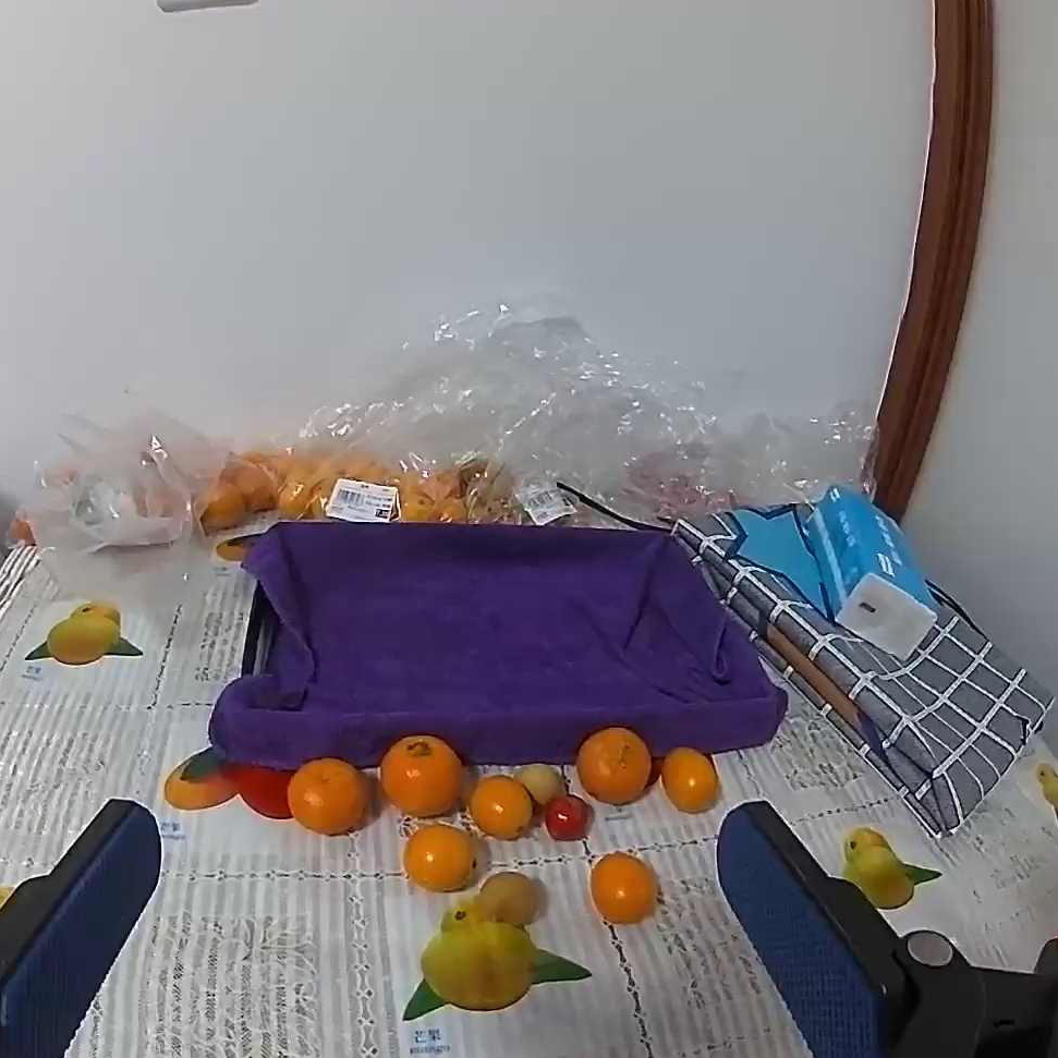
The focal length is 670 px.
1. How wide does the large orange at column 328, row 794 measure? Answer in a sentence.
A grasp on the large orange at column 328, row 794 requires a jaw opening of about 4.2 cm.
2. What's the camera's distance to the purple towel at column 509, row 642? Answer in a sentence.
The z-distance from the camera to the purple towel at column 509, row 642 is 46.0 cm.
3. Work out how far the large orange at column 328, row 794 is from the camera's viewpoint. Answer in a sentence.
The large orange at column 328, row 794 lies at roughly 32.2 cm from the camera.
